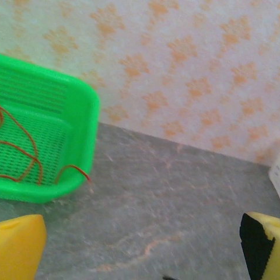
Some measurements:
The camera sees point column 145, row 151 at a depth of 53 cm.
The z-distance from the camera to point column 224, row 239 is 45 cm.
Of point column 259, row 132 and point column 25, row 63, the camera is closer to point column 25, row 63.
